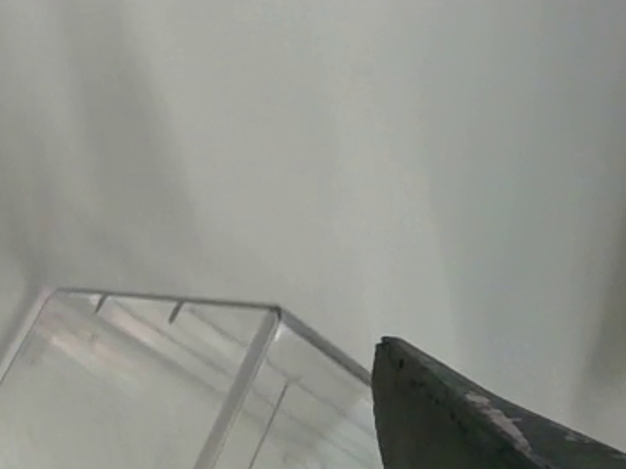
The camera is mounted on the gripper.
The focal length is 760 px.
What's the distance from my viewpoint to pixel (288, 14)? (in mm) A rough figure will do.
277
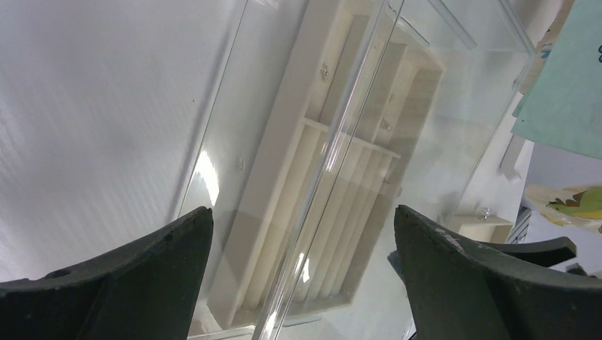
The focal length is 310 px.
What's the distance from my viewpoint to pixel (52, 242)? (in mm) A rough figure will do.
154
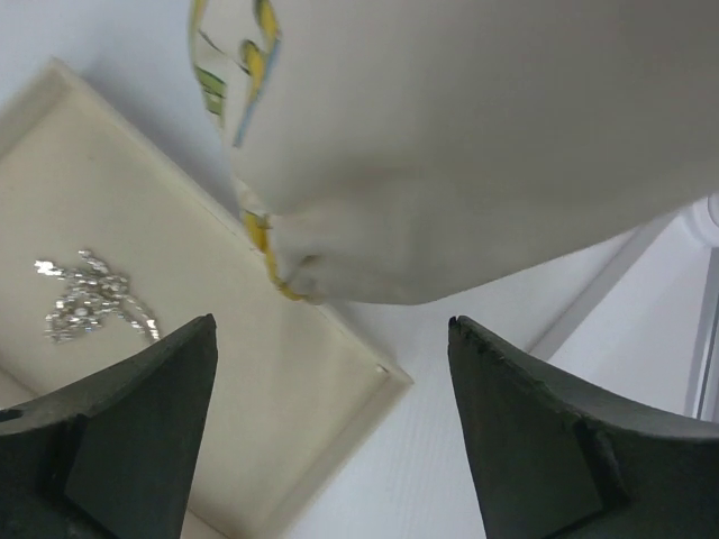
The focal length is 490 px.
What's the distance from my viewpoint to pixel (510, 332)? (in mm) A rough figure will do.
294
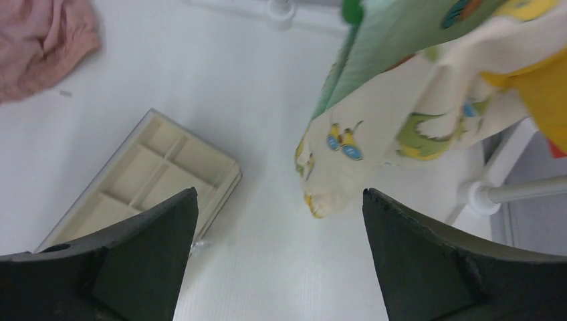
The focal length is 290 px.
What's the distance from my viewpoint to pixel (537, 154)? (in mm) A rough figure will do.
490
